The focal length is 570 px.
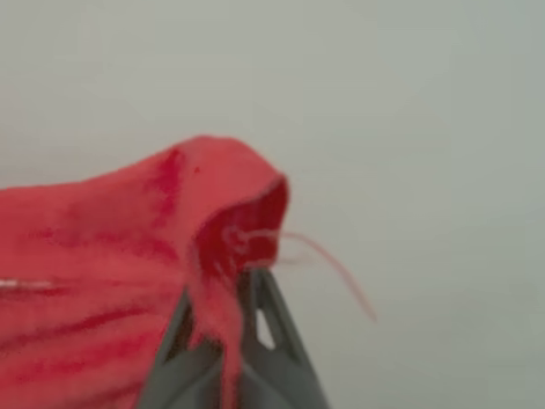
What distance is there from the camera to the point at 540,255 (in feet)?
0.953

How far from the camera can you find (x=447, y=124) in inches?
10.19

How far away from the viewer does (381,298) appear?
30.3 centimetres

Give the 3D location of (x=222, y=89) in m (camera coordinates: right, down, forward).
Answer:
(-0.022, -0.050, 0.251)

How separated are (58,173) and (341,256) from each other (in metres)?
0.146

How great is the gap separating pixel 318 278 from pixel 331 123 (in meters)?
0.084

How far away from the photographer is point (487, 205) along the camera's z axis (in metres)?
0.277

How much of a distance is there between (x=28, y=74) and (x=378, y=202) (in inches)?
6.73

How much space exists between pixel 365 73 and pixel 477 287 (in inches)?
5.10

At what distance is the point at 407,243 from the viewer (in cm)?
28.8

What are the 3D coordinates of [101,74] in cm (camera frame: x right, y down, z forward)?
(-7.5, -5.7, 24.7)

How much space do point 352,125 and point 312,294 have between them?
0.311ft

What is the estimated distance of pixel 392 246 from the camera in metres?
0.288

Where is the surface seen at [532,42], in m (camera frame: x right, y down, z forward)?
(0.105, -0.066, 0.243)

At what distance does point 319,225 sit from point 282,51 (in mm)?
86

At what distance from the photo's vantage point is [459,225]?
0.926ft

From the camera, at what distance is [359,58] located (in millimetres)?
246

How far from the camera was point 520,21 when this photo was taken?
0.784ft
